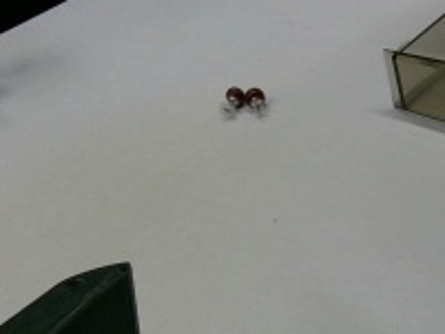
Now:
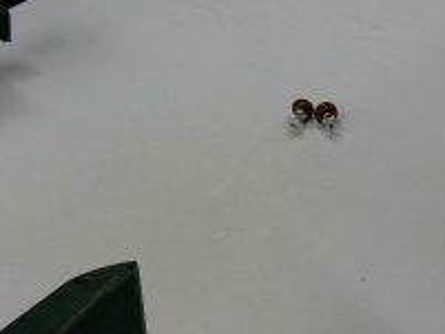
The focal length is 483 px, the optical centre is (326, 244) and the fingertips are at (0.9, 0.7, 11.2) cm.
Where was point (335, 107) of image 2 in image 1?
[262, 91]
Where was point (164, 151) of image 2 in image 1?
[117, 143]
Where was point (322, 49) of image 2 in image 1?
[256, 49]
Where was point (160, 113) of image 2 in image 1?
[115, 114]
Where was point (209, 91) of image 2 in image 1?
[157, 91]
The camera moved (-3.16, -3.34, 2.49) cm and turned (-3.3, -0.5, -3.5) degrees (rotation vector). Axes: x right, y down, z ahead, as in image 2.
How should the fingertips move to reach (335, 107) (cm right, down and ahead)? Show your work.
Match in image 1: (262, 91)
Lens distortion: small
Corrected for the turn = (262, 91) rotated by (3.3, 0.5, 3.5) degrees = (276, 56)
Parallax in x = 276 - 335 = -59 px
Pixels from centre = 276 - 326 = -50 px
Depth = (focal length * move right - pixels from centre * move ahead) / parallax = (483 * (-3.16) - (-50) * 2.49) / (-59) = (-1526.28 - (-124.5)) / (-59) = -1401.78 / (-59) = 23.8 cm
Right of the camera = (x - centre x) * depth / focal length = (335 - 326) * 23.8 / 483 = 0.4 cm
Down from the camera = (y - centre y) * depth / focal length = (107 - 244) * 23.8 / 483 = -6.8 cm
From the fingertips = (right, down, depth) - fingertips = (0.4, -6.8, 23.8) - (0.9, 0.7, 11.2) = (-0.5, -7.5, 12.6) cm
Between the fingers? no
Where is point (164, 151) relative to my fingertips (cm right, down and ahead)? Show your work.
Match in image 1: (117, 143)
Lens distortion: small
Corrected for the turn = (117, 143) rotated by (3.3, 0.5, 3.5) degrees = (126, 101)
Parallax in y = 101 - 151 = -50 px
Pixels from centre = 101 - 244 = -143 px
Depth = (focal length * move down - pixels from centre * move ahead) / parallax = (483 * (-3.34) - (-143) * 2.49) / (-50) = (-1613.22 - (-356.07)) / (-50) = -1257.15 / (-50) = 25.1 cm
Right of the camera = (x - centre x) * depth / focal length = (164 - 326) * 25.1 / 483 = -8.4 cm
Down from the camera = (y - centre y) * depth / focal length = (151 - 244) * 25.1 / 483 = -4.8 cm
From the fingertips = (right, down, depth) - fingertips = (-8.4, -4.8, 25.1) - (0.9, 0.7, 11.2) = (-9.3, -5.5, 13.9) cm
Between the fingers? no
